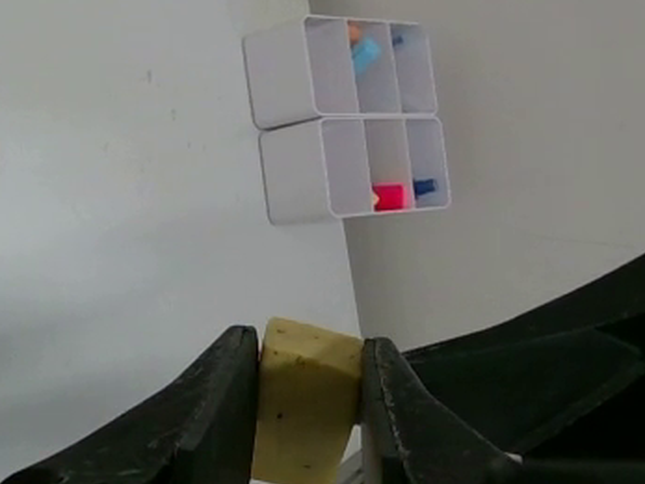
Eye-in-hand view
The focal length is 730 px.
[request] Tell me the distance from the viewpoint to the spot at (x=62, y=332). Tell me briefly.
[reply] Close to 0.486 metres.
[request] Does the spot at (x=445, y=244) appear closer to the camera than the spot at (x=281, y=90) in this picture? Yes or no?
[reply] no
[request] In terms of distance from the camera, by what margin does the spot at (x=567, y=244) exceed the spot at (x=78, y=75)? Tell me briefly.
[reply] 0.248 metres more distance.
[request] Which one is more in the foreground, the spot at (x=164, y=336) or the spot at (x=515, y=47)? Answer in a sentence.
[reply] The spot at (x=164, y=336) sits closer.
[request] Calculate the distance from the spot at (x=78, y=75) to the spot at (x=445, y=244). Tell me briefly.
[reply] Roughly 0.466 metres.
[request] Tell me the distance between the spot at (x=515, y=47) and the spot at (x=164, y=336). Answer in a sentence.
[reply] They're about 0.483 metres apart.
